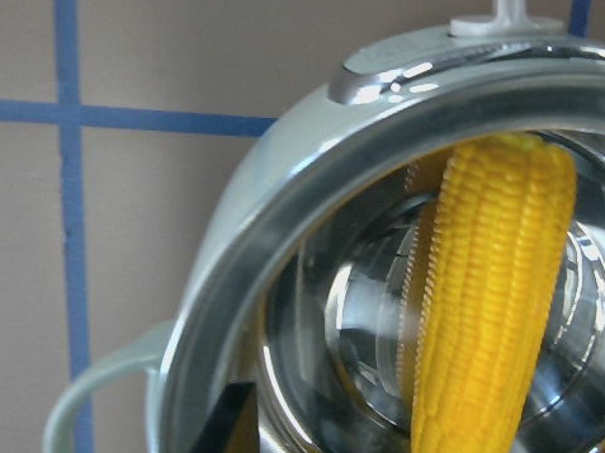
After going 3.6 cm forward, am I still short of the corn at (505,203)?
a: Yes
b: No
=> a
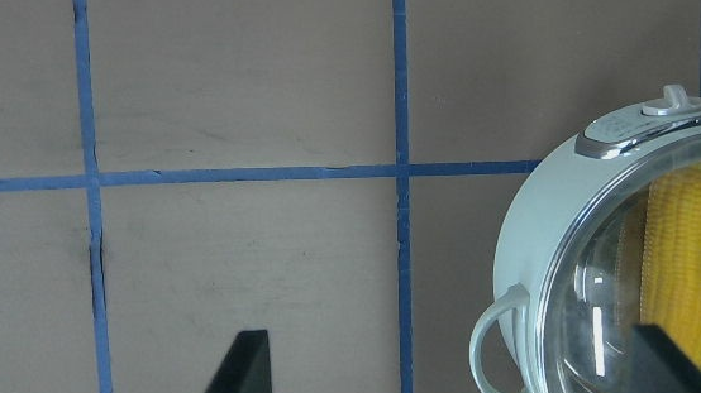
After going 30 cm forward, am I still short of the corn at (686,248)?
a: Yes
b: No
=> b
